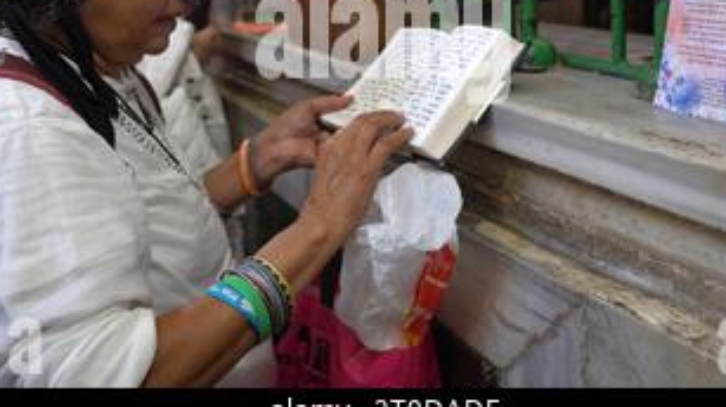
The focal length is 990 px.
what is distance of the beaded bracelet near (268, 294) to the camera -> 96.9 cm
Which one is less deep in the scene, the open prayer book or the white embroidered blouse? -> the white embroidered blouse
From the image, estimate how long the beaded bracelet near (268, 294) really is. -> 7.6 cm
What's the depth of the elderly woman in white shirt in this frame? -> 97.1 cm
